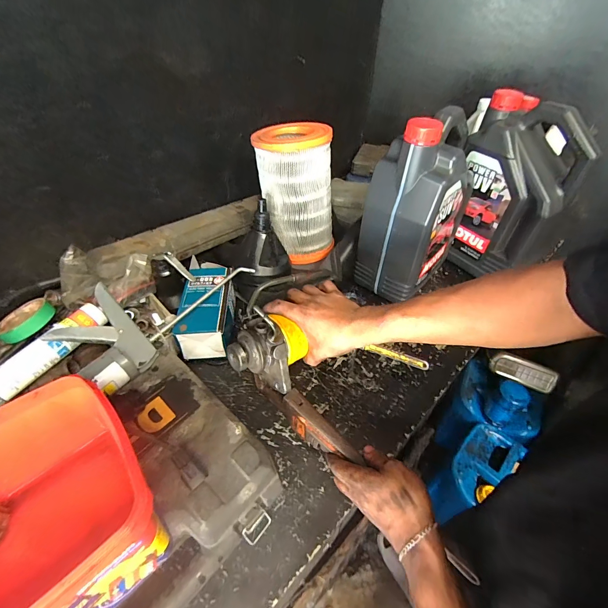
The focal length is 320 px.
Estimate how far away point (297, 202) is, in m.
0.640
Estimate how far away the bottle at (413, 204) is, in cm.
64.6
